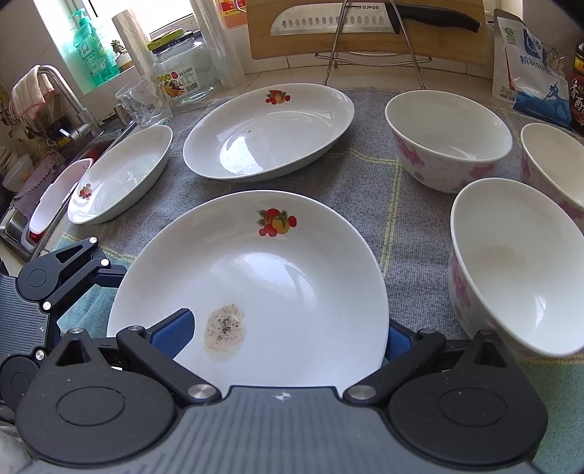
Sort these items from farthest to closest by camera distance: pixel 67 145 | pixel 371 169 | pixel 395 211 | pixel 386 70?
pixel 67 145
pixel 386 70
pixel 371 169
pixel 395 211

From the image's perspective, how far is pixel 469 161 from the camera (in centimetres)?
13.9

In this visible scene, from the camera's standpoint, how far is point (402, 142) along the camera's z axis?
171mm

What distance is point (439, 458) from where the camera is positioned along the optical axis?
0.103ft

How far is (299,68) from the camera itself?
0.42 meters

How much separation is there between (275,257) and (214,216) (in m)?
0.06

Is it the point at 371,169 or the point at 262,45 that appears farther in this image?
the point at 262,45

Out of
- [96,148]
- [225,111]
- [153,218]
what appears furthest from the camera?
[96,148]

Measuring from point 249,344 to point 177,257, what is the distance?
0.09 m

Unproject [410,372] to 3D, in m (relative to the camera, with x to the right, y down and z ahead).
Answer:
(0.035, 0.033, 0.063)

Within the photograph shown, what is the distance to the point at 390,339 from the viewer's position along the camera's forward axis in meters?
0.11

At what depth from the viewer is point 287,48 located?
1.054ft

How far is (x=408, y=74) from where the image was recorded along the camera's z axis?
1.072 feet

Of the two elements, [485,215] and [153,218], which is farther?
[153,218]

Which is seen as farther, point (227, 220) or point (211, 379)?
point (227, 220)

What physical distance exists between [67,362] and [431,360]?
11.9cm

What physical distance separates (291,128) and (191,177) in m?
0.12

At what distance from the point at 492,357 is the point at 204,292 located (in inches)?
6.93

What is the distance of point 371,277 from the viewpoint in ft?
0.45

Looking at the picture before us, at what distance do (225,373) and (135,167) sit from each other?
12.56 inches

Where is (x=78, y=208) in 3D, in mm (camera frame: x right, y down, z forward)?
(-274, -57, 286)

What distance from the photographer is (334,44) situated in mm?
292

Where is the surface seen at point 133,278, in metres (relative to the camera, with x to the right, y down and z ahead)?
(-0.113, 0.021, 0.184)
